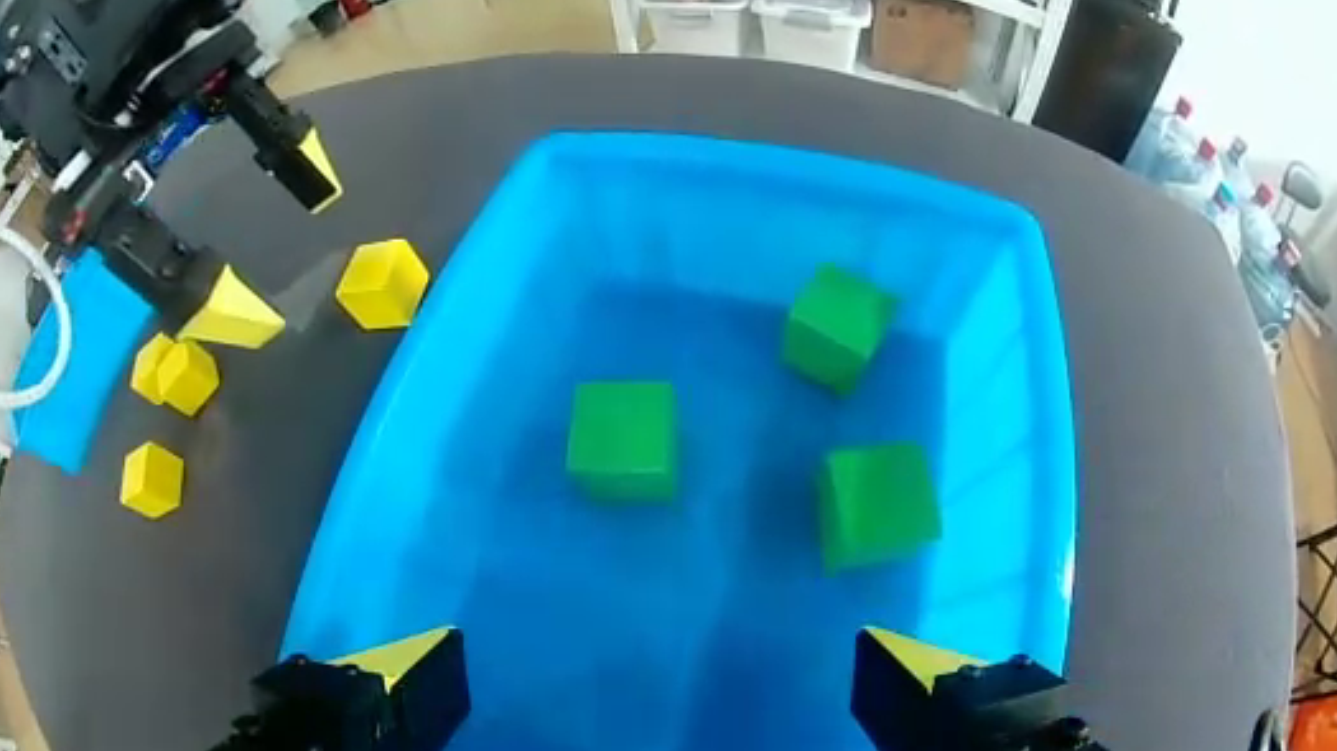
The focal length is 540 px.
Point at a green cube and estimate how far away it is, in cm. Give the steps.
Location: (625, 441)
Edges: (569, 441), (676, 441)
Span in pixels = 676 − 569 = 107 px
True span ≈ 3.1 cm
Distance from the camera = focal length × true span / span in pixels = 540 × 3.1 / 107 = 15.6 cm
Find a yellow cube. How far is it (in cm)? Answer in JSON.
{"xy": [383, 286], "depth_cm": 20.1}
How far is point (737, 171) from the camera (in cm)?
15.0
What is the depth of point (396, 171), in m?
0.28
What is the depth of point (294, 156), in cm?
17.4
